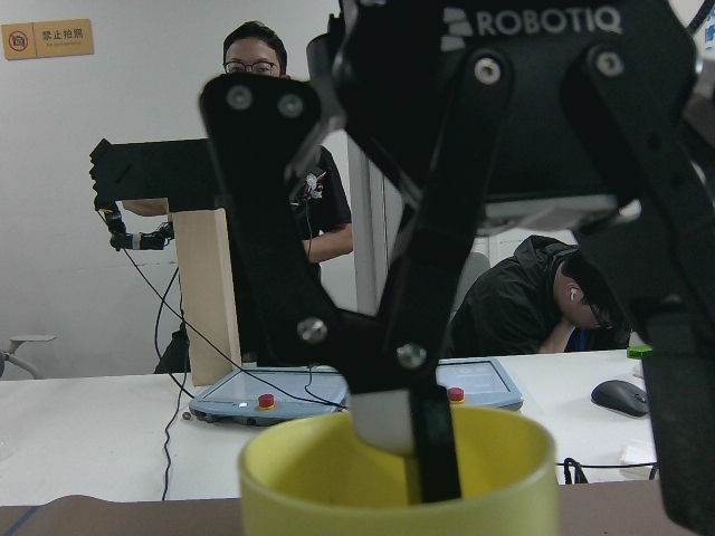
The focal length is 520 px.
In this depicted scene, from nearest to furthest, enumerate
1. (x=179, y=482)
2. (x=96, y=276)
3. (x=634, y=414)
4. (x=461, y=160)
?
(x=461, y=160) < (x=179, y=482) < (x=634, y=414) < (x=96, y=276)

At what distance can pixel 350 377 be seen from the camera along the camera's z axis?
0.121 m

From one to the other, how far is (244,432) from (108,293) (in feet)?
5.937

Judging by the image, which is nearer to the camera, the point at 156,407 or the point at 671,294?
the point at 671,294

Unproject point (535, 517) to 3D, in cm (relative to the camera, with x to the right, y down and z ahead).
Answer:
(3.3, 4.5, 9.6)

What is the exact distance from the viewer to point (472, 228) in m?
0.117

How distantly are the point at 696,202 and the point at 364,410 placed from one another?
0.306ft

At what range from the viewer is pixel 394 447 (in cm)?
12.1

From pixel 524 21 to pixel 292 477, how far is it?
128 mm

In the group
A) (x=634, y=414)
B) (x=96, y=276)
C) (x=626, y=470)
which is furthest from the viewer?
(x=96, y=276)

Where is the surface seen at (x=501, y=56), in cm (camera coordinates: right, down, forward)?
(3.3, -5.0, 12.1)

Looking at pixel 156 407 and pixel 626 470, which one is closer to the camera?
pixel 626 470

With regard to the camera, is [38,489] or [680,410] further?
[38,489]

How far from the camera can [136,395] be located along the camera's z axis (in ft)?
3.767

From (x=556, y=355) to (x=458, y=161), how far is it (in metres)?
1.242

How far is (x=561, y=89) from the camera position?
127mm

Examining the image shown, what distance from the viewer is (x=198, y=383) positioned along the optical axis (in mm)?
1185

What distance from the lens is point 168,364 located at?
1.350 meters

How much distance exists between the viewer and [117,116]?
238.4cm

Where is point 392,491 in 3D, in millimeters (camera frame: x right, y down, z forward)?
(9, 60, 141)

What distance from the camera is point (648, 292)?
139 millimetres

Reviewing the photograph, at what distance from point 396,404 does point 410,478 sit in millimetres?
22

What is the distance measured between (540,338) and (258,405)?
2.756 ft
